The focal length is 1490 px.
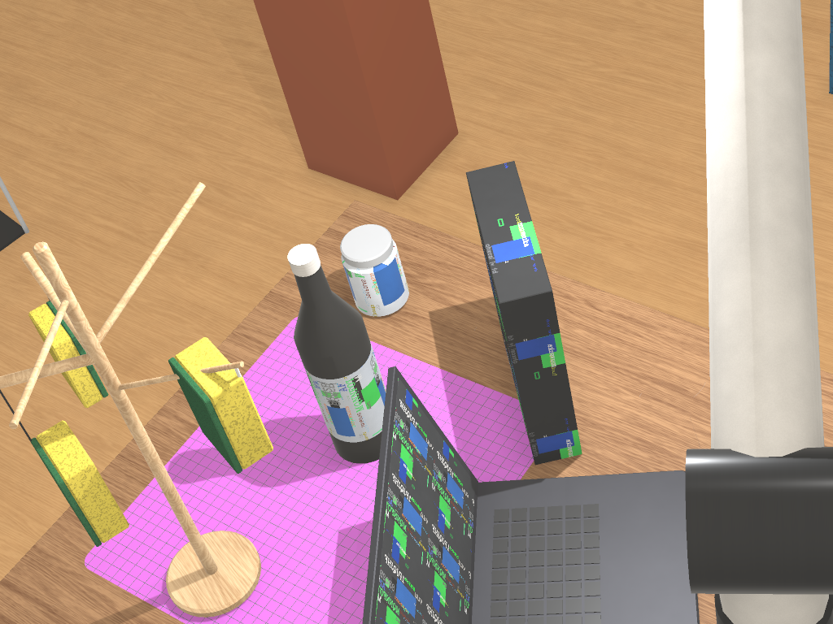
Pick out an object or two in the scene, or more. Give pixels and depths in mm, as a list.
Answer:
- sponge [68, 348]: 1412 mm

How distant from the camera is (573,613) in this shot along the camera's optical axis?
1.483 meters

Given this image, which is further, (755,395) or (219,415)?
(219,415)

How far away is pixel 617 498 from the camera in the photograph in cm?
156.6

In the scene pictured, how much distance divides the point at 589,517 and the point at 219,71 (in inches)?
93.15

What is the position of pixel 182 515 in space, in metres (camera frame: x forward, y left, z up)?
(1.517, 0.239, -0.208)

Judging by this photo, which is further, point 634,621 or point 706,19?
point 634,621

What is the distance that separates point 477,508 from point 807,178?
0.761 m

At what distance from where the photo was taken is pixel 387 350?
1.786 meters

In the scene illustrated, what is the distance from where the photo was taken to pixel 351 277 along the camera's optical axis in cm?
178.3

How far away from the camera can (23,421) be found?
2.998 metres

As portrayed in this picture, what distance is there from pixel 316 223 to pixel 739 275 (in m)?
2.400

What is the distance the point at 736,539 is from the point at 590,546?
74.8 cm

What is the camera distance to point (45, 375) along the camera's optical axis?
4.380 feet

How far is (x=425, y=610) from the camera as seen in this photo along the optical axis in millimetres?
1398

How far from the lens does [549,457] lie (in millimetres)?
1624

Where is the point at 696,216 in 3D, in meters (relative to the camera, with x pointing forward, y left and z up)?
(3.025, -0.570, 0.195)
